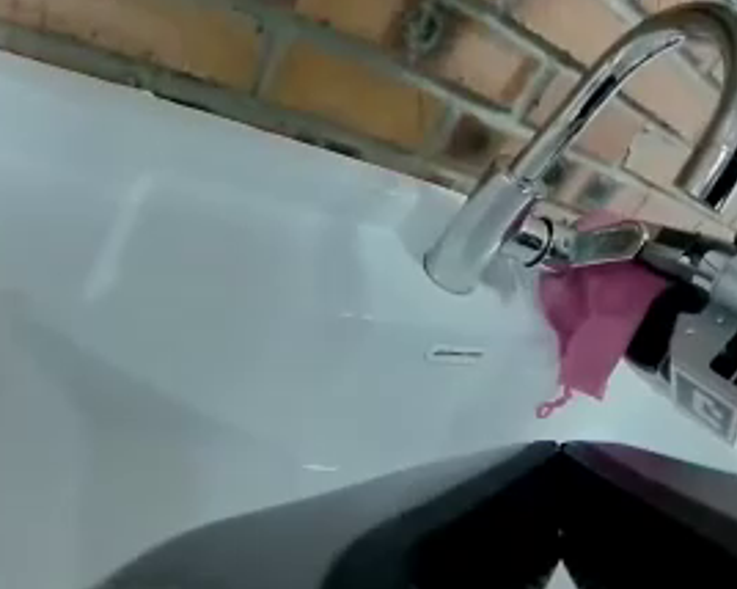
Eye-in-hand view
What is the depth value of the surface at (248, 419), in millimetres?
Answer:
approx. 294 mm
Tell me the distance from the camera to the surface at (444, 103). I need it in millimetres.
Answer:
approx. 279 mm
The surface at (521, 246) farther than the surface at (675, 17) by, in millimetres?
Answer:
approx. 158 mm
